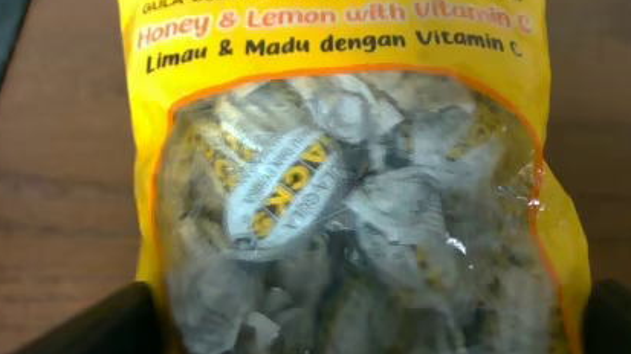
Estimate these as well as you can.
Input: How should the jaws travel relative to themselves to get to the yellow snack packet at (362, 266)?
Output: 0.0 cm right, 1.5 cm up, 0.2 cm back
